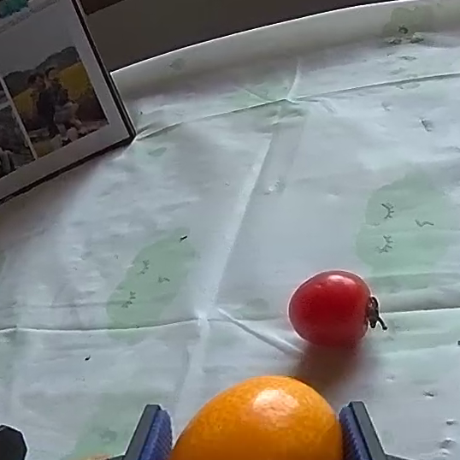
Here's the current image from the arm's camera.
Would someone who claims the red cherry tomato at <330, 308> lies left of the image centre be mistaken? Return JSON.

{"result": "yes"}

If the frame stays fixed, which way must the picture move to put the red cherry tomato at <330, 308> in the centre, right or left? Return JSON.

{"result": "left"}

